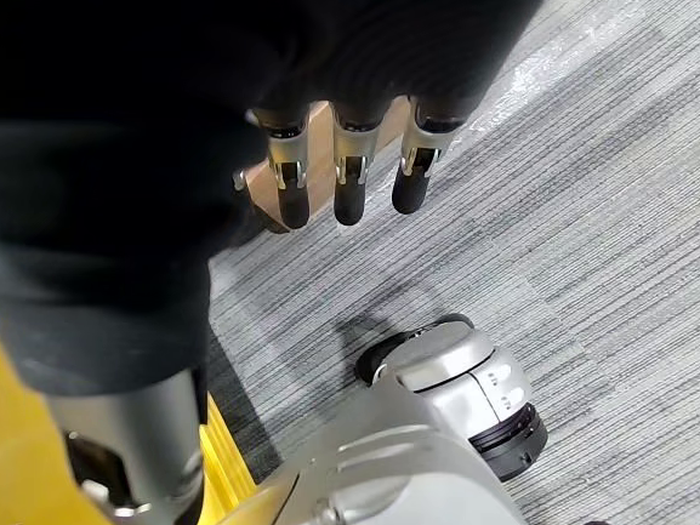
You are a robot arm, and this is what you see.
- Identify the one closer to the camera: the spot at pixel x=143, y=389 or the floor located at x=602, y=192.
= spot at pixel x=143, y=389
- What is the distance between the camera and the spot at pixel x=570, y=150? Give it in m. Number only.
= 0.547
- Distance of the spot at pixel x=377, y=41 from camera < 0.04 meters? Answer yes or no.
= no
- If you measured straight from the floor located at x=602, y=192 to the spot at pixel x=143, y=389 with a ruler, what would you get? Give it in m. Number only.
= 0.619
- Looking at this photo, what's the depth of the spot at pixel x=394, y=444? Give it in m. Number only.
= 0.158
